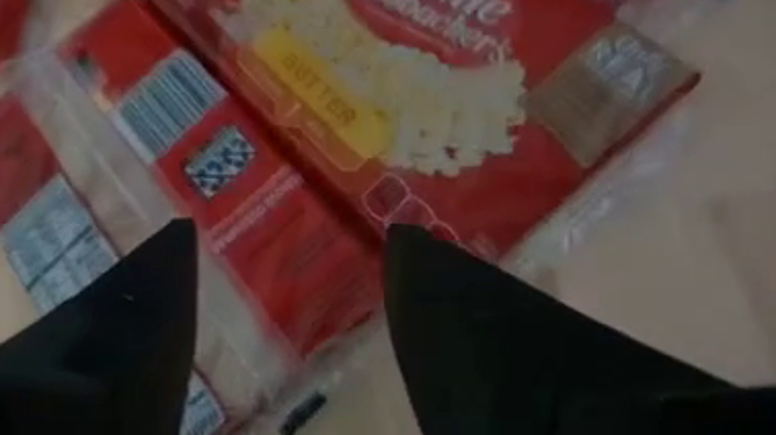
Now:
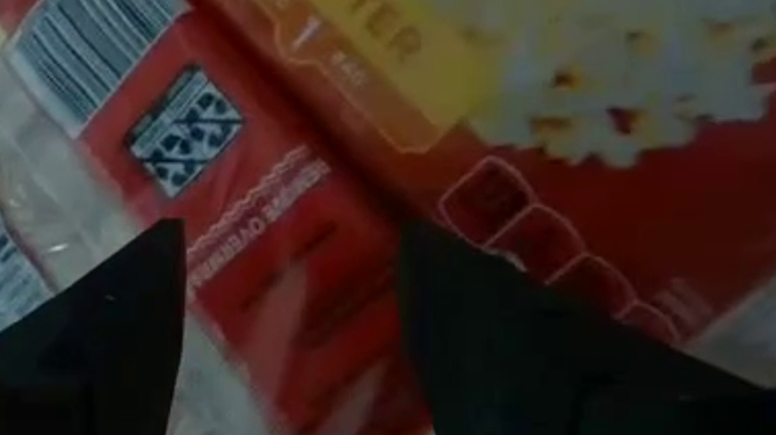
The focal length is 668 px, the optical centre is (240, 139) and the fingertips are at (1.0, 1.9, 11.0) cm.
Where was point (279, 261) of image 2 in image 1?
[271, 231]
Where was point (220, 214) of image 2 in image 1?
[238, 204]
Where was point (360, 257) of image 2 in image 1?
[315, 227]
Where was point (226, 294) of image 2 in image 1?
[240, 250]
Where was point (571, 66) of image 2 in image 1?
[427, 128]
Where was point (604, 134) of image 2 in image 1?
[442, 160]
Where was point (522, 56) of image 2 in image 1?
[404, 123]
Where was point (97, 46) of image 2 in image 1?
[171, 112]
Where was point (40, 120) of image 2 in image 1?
[128, 154]
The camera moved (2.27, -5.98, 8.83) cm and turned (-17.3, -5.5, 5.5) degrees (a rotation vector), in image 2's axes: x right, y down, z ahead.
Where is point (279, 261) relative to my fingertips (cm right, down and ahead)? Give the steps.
In image 1: (271, 231)
Lens distortion: small
Corrected for the turn = (271, 231) rotated by (17.3, 5.5, -5.5) degrees = (335, 21)
Shift in y = 21 − 261 = -240 px
Pixels from centre = 21 − 139 = -118 px
Depth = (focal length × move down − pixels from centre × move ahead) ÷ shift = (668 × (-5.98) − (-118) × 8.83) ÷ (-240) = (-3994.64 − (-1041.94)) ÷ (-240) = -2952.7 ÷ (-240) = 12.3 cm
Right of the camera = (x − centre x) × depth ÷ focal length = (279 − 240) × 12.3 ÷ 668 = 0.7 cm
Down from the camera = (y − centre y) × depth ÷ focal length = (261 − 139) × 12.3 ÷ 668 = 2.2 cm
From the fingertips = (right, down, depth) − fingertips = (0.7, 2.2, 12.3) − (1.0, 1.9, 11.0) = (-0.3, 0.3, 1.3) cm
Would closing now pinch that exact spot? maybe
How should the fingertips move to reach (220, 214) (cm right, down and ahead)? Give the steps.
In image 1: (238, 204)
Lens distortion: small
Corrected for the turn = (238, 204) rotated by (17.3, 5.5, -5.5) degrees = (300, -3)
Shift in y = -3 − 214 = -217 px
Pixels from centre = -3 − 139 = -142 px
Depth = (focal length × move down − pixels from centre × move ahead) ÷ shift = (668 × (-5.98) − (-142) × 8.83) ÷ (-217) = (-3994.64 − (-1253.86)) ÷ (-217) = -2740.78 ÷ (-217) = 12.6 cm
Right of the camera = (x − centre x) × depth ÷ focal length = (220 − 240) × 12.6 ÷ 668 = -0.4 cm
Down from the camera = (y − centre y) × depth ÷ focal length = (214 − 139) × 12.6 ÷ 668 = 1.4 cm
From the fingertips = (right, down, depth) − fingertips = (-0.4, 1.4, 12.6) − (1.0, 1.9, 11.0) = (-1.4, -0.5, 1.6) cm
Would closing now pinch that exact spot? no
